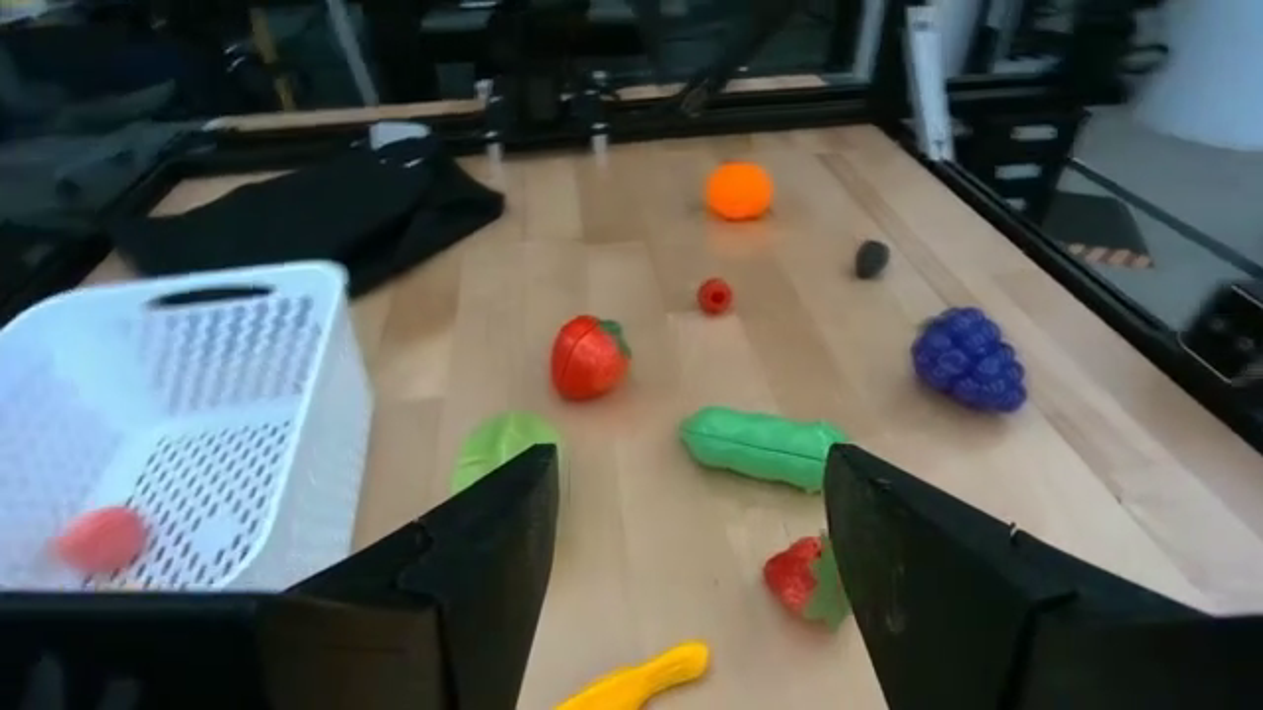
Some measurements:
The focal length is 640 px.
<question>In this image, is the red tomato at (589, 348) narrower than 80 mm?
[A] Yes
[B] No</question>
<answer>A</answer>
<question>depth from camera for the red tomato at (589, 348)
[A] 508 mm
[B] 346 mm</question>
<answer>B</answer>
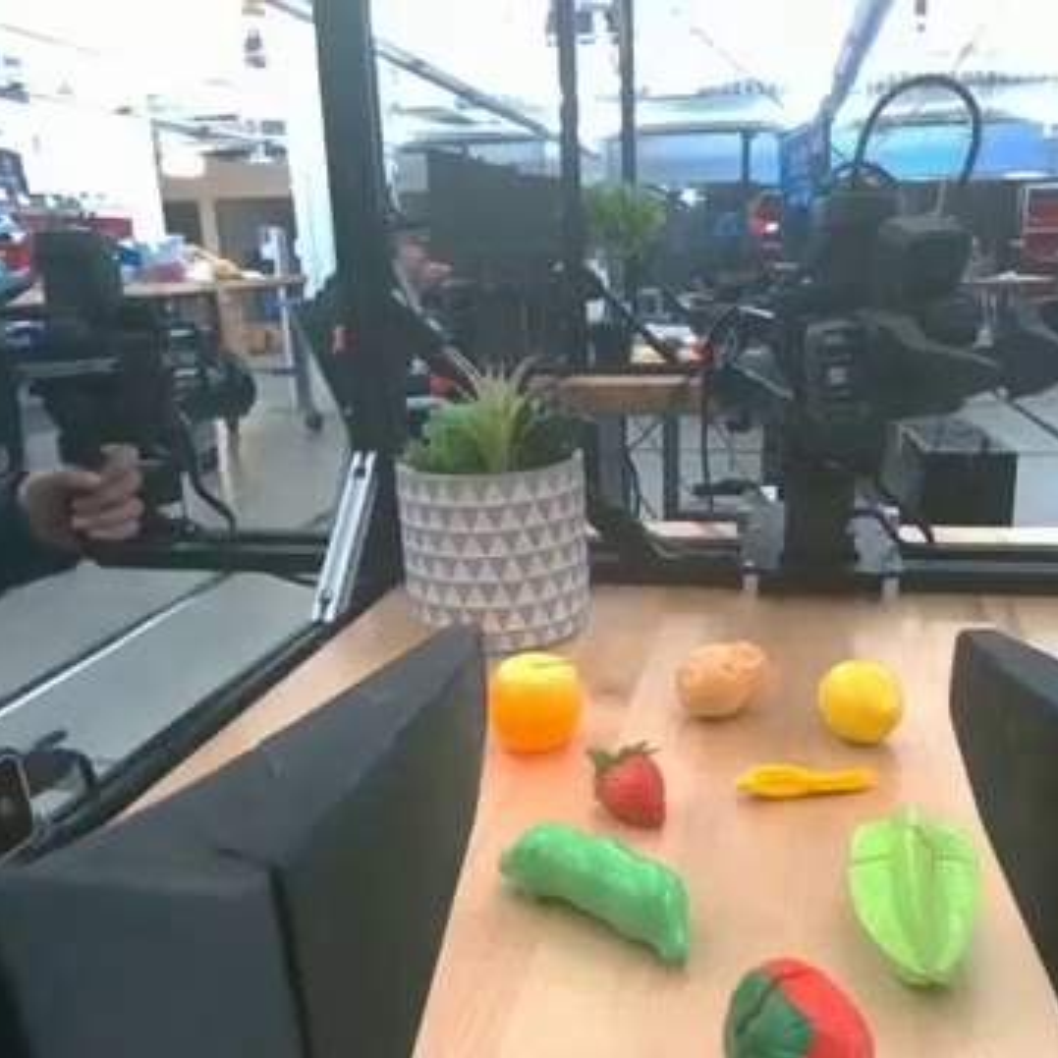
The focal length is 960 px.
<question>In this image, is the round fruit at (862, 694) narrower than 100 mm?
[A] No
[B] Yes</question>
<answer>B</answer>
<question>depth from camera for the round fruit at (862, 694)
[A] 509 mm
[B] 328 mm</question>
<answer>A</answer>
